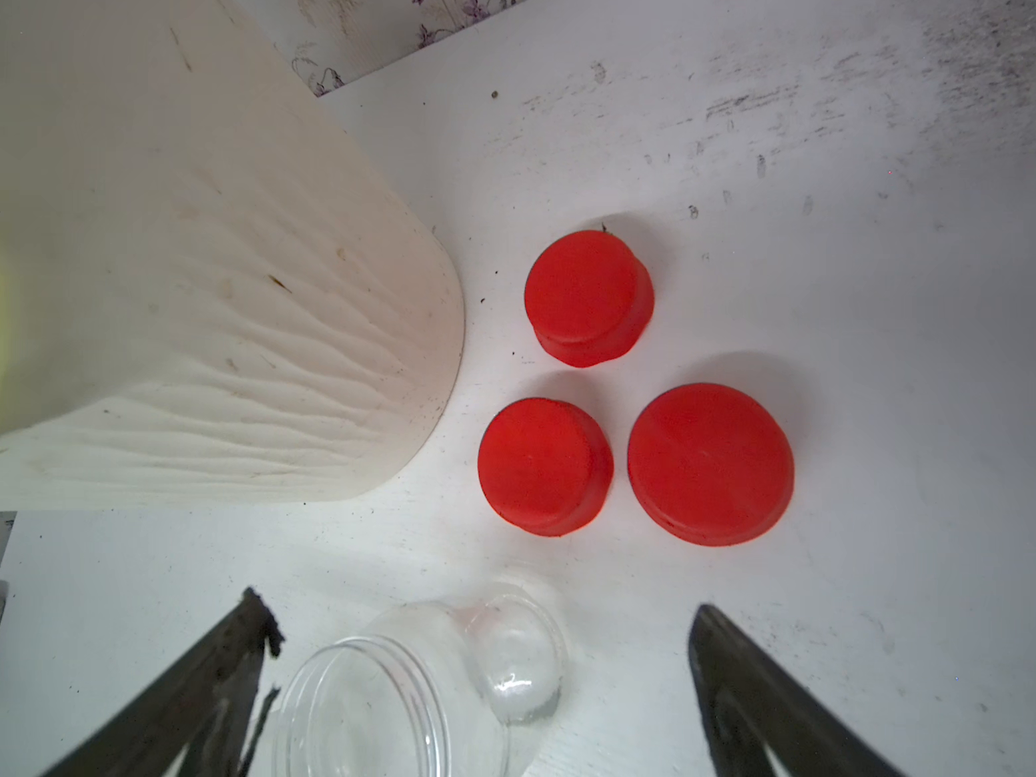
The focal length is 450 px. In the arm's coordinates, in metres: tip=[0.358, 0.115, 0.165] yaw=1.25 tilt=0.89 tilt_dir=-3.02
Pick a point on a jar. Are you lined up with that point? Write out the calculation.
Jar: pixel (425, 697)
Where the gripper would land if lowered vertically: (623, 575)
Offset right in the picture ≈ -0.038 m
Offset up in the picture ≈ -0.026 m
Picture right, in the arm's axes = (cos(yaw), sin(yaw)) = (cos(1.25), sin(1.25)) = (0.315, 0.949)
Picture up, in the arm's axes = (-sin(yaw), cos(yaw)) = (-0.949, 0.315)
Move = offset right × picture right + offset up × picture up = -0.038 × (0.315, 0.949) + (-0.026) × (-0.949, 0.315) = (0.013, -0.044) m
Target = tip + move = (0.358, 0.115) + (0.013, -0.044) = (0.371, 0.071) m
Length of the move = √(0.013² + (-0.044)²) = 0.046 m
Lined up (within 0.02 m)? 0.046 ≥ 0.02, so no
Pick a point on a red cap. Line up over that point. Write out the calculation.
Red cap: pixel (590, 295)
Where the gripper would land if lowered vertically: (623, 575)
Offset right in the picture ≈ 0.002 m
Offset up in the picture ≈ 0.134 m
Picture right, in the arm's axes = (cos(yaw), sin(yaw)) = (cos(1.25), sin(1.25)) = (0.315, 0.949)
Picture up, in the arm's axes = (-sin(yaw), cos(yaw)) = (-0.949, 0.315)
Move = offset right × picture right + offset up × picture up = 0.002 × (0.315, 0.949) + 0.134 × (-0.949, 0.315) = (-0.127, 0.044) m
Target = tip + move = (0.358, 0.115) + (-0.127, 0.044) = (0.231, 0.159) m
Length of the move = √((-0.127)² + 0.044²) = 0.134 m
Lined up to begin with (within 0.02 m)? 0.134 ≥ 0.02, so no
